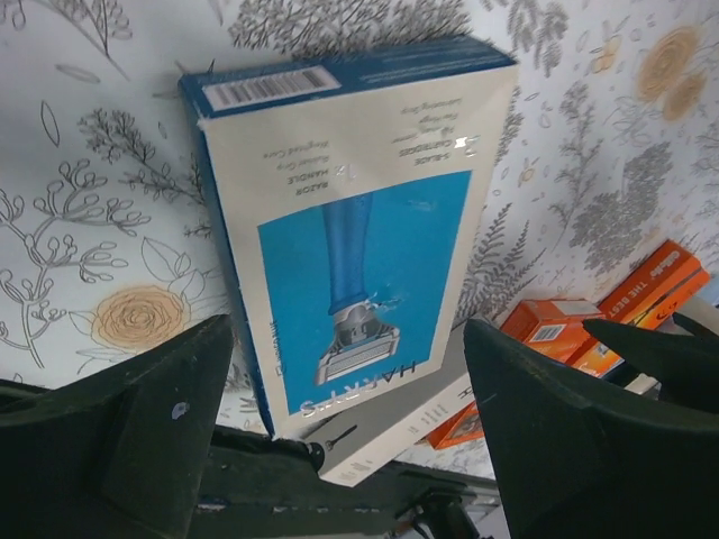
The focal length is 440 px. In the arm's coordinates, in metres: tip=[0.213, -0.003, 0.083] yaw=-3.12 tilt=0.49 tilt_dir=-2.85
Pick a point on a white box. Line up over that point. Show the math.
White box: at (348, 165)
Where the gripper would land: (305, 262)
Offset right in the picture ≈ 0.018 m
Offset up in the picture ≈ 0.040 m
Picture right, in the arm's axes = (cos(yaw), sin(yaw)) = (cos(-3.12), sin(-3.12)) = (-1.000, -0.022)
Picture up, in the arm's axes = (-sin(yaw), cos(yaw)) = (0.022, -1.000)
Move = offset right · picture right + offset up · picture up = 0.018 · (-1.000, -0.022) + 0.040 · (0.022, -1.000) = (-0.017, -0.040) m
Target = tip + move = (0.213, -0.003) + (-0.017, -0.040) = (0.196, -0.043) m
Distance to move = √((-0.017)² + (-0.040)²) = 0.043 m
Already lined up (within 0.02 m)? 0.043 ≥ 0.02, so no
